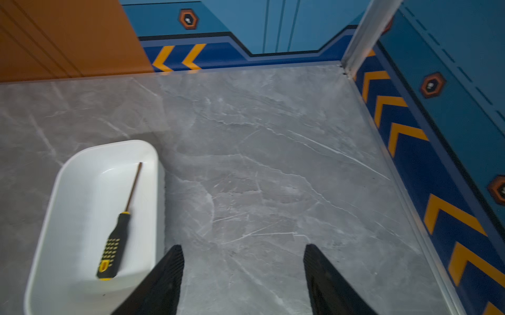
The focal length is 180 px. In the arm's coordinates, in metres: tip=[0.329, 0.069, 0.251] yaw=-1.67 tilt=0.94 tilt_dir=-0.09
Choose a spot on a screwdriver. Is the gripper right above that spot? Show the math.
Screwdriver: pixel (116, 241)
Going straight down, the gripper lands at: (246, 251)
Gap right in the image: about -0.213 m
Gap up in the image: about 0.015 m
Image right, in the arm's axes = (cos(yaw), sin(yaw)) = (cos(-1.67), sin(-1.67)) = (-0.099, -0.995)
Image up, in the arm's axes = (-sin(yaw), cos(yaw)) = (0.995, -0.099)
Move = gap right * image right + gap up * image up = -0.213 * (-0.099, -0.995) + 0.015 * (0.995, -0.099) = (0.036, 0.210) m
Target = tip + move = (0.329, 0.069) + (0.036, 0.210) = (0.365, 0.279) m
Length of the move = sqrt(0.036^2 + 0.210^2) = 0.213 m
Lined up (within 0.02 m)? 0.213 >= 0.02, so no
